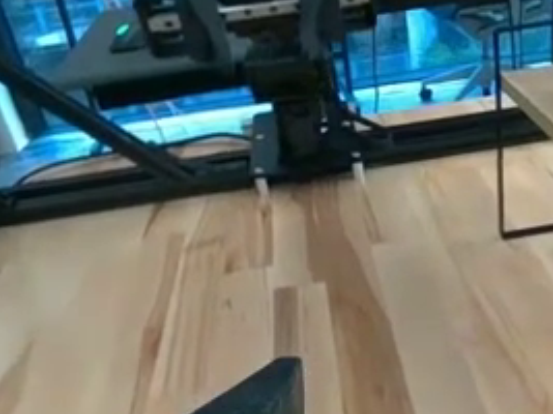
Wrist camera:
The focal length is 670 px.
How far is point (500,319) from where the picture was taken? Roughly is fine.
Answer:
47 centimeters
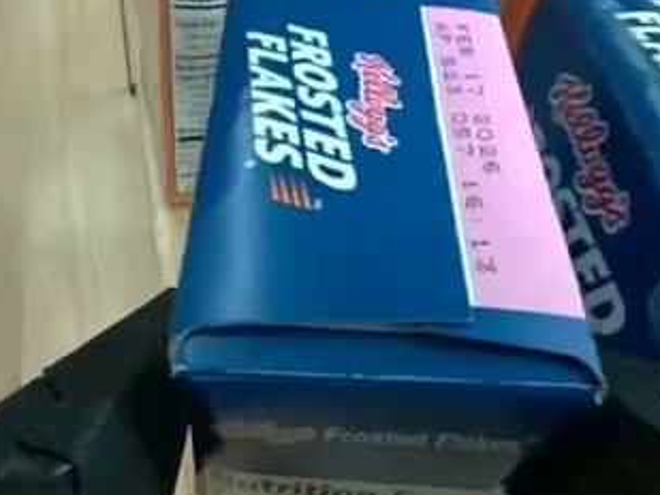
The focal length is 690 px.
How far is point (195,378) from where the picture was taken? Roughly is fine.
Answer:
7 centimeters
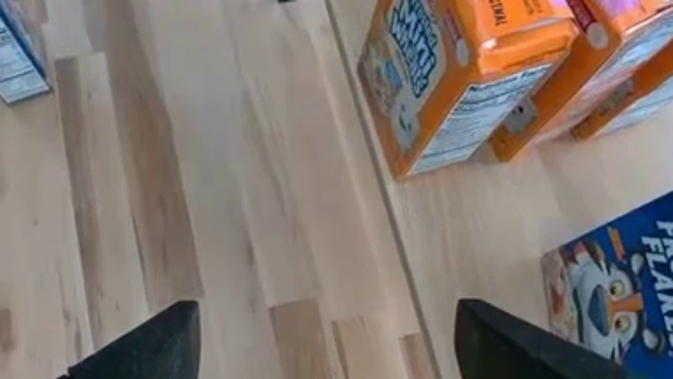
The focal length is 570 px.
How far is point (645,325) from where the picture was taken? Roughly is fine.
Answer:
23 centimeters
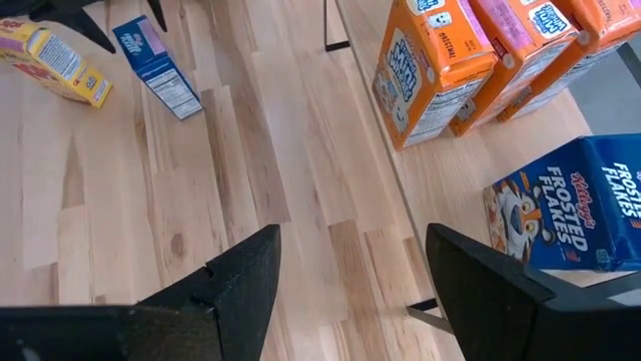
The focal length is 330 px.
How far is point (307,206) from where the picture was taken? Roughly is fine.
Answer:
44 centimeters
